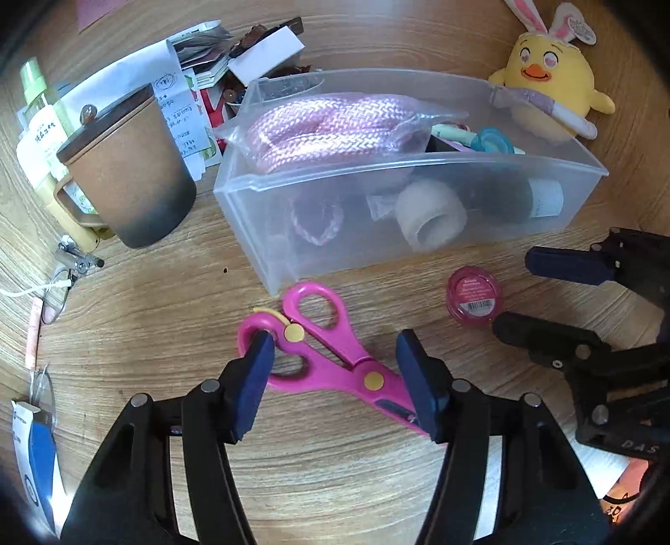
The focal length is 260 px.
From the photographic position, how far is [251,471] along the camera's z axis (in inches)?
3.60

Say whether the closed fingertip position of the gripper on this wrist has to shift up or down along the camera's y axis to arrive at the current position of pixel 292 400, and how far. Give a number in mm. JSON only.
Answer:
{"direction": "down", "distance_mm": 27}

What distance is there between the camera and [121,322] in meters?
0.137

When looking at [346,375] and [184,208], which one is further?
[184,208]

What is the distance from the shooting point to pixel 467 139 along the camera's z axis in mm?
193

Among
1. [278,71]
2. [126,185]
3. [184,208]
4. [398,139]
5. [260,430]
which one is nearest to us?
[398,139]

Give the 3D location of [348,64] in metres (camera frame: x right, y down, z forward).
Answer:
(0.017, -0.266, 0.251)

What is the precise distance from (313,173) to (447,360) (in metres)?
0.107

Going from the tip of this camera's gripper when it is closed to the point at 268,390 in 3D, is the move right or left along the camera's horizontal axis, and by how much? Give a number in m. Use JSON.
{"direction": "left", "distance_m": 0.033}

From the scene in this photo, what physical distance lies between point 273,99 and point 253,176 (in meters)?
0.162

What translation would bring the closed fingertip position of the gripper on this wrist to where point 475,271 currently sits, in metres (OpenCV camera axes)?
(0.081, -0.035, 0.002)

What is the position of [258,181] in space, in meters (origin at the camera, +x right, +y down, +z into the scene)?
(-0.026, -0.031, 0.081)

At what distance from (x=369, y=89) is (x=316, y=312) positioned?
196 millimetres

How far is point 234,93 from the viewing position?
19.9 cm

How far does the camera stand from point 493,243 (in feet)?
0.509

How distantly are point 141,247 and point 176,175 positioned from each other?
6.9 centimetres

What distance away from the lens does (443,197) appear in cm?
10.8

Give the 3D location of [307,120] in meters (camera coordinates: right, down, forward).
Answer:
(-0.009, -0.050, 0.075)

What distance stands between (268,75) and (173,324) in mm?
242

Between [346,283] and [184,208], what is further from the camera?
[184,208]

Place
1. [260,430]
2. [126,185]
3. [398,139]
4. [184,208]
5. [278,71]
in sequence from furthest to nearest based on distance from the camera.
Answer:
[278,71]
[184,208]
[126,185]
[260,430]
[398,139]

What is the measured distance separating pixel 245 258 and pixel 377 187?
0.102 meters

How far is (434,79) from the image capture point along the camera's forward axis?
179mm

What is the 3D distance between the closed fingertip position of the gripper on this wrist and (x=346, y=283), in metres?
0.033

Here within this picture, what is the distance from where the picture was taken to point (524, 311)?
0.127 m

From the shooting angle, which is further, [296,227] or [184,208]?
[184,208]

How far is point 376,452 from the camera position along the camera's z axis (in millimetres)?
96
